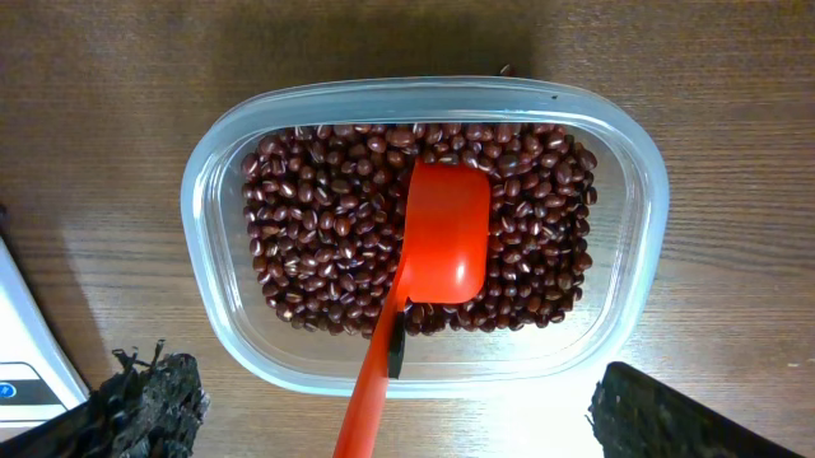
- Mirror this picture across its vertical midline: is the white scale seen at (x=43, y=389) now left or right of centre?
- right
- If I flick the white scale seen at (x=43, y=389) sideways toward whichever left-or-right border of the image is farthest, does it go left or right?
- right
